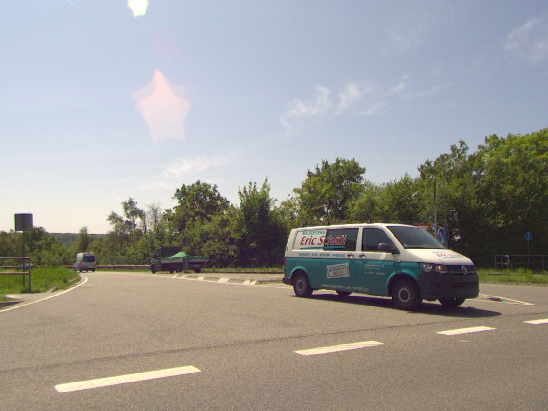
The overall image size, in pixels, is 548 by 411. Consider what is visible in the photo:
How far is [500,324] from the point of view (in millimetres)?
8536

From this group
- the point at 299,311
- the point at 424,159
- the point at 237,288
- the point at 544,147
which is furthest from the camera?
the point at 424,159

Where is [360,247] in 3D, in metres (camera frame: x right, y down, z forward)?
(2.02, 0.97, 11.44)

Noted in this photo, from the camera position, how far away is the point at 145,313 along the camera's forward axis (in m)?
8.63

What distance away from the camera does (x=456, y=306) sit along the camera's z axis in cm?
1056

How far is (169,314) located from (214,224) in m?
35.6

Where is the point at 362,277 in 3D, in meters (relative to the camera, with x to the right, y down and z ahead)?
(2.06, 1.66, 11.30)

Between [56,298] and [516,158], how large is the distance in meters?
36.6

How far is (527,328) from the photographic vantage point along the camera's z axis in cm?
809

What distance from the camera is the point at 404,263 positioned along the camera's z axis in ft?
34.2

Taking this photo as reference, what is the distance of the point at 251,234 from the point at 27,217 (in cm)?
2582

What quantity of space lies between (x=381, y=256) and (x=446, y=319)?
7.80 ft

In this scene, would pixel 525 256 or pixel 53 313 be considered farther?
pixel 525 256

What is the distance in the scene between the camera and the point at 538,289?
615 inches

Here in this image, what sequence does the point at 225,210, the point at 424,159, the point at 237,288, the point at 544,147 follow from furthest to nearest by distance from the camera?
the point at 225,210 > the point at 424,159 > the point at 544,147 > the point at 237,288

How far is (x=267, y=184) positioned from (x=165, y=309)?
103ft

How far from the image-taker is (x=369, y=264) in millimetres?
11156

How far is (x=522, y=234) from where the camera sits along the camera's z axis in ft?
119

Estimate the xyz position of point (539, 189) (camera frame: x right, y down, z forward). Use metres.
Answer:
(19.15, -1.02, 36.48)

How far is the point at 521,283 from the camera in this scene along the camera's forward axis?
17.8 m

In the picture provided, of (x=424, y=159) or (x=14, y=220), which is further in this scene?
(x=424, y=159)

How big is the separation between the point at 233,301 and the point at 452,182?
99.2 ft
